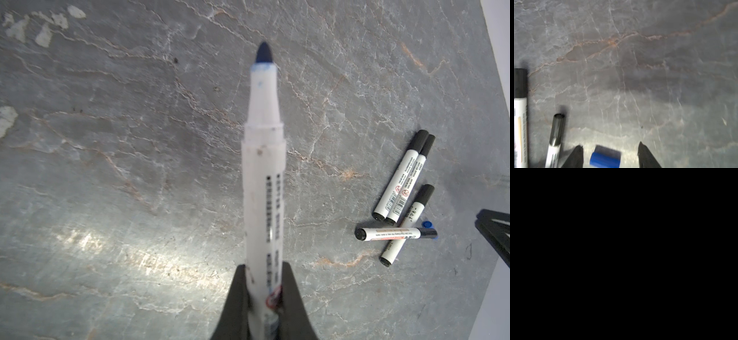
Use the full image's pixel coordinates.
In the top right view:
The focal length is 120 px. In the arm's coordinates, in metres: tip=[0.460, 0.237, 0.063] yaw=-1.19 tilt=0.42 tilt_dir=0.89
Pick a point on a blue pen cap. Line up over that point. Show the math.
Blue pen cap: pixel (605, 160)
Spot straight below the gripper: (618, 124)
Error right in the image ≈ -0.016 m
Error up in the image ≈ -0.042 m
Image right, in the arm's axes = (cos(yaw), sin(yaw)) = (cos(-1.19), sin(-1.19)) = (0.372, -0.928)
Image up, in the arm's axes = (-sin(yaw), cos(yaw)) = (0.928, 0.372)
Move = error right × image right + error up × image up = -0.016 × (0.372, -0.928) + (-0.042) × (0.928, 0.372) = (-0.045, -0.001) m
Goal = tip + move = (0.460, 0.237) + (-0.045, -0.001) = (0.415, 0.236) m
Length of the move = √((-0.045)² + (-0.001)²) = 0.045 m
Lined up before moving (within 0.02 m)? 0.045 ≥ 0.02, so no
